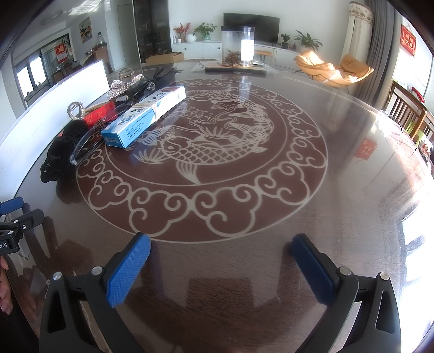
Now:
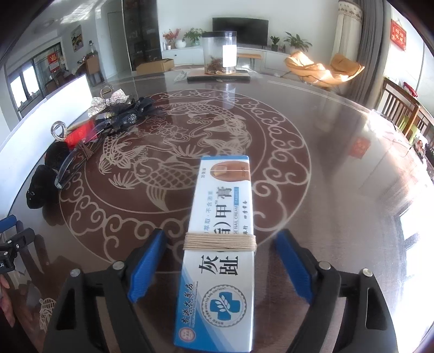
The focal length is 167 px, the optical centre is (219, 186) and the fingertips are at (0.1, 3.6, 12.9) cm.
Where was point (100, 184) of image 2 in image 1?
[124, 160]
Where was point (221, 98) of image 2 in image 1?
[241, 89]
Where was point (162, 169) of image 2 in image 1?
[191, 147]
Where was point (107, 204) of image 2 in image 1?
[133, 178]
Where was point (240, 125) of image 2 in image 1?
[262, 113]
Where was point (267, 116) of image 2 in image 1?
[286, 108]
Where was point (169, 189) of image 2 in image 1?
[200, 164]
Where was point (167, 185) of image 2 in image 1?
[197, 161]
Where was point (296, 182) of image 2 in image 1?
[315, 165]
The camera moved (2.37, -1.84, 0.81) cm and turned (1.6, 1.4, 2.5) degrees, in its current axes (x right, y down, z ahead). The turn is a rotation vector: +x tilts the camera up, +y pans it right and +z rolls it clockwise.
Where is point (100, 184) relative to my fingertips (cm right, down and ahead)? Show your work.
Match in image 1: (124, 160)
Lens distortion: too large to triangulate
Depth by eye ≈ 15.7 cm
Right of the camera ≈ -13.7 cm
Down from the camera ≈ -0.2 cm
From the fingertips = (right, down, depth) - fingertips = (-13.7, -0.2, 15.7) - (0.1, 3.6, 12.9) = (-13.8, -3.8, 2.8) cm
Between the fingers? no
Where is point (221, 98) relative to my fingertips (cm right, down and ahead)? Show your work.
Match in image 1: (241, 89)
Lens distortion: too large to triangulate
Depth by eye ≈ 27.7 cm
Right of the camera ≈ 0.3 cm
Down from the camera ≈ -16.0 cm
From the fingertips = (right, down, depth) - fingertips = (0.3, -16.0, 27.7) - (0.1, 3.6, 12.9) = (0.2, -19.6, 14.8) cm
Between the fingers? no
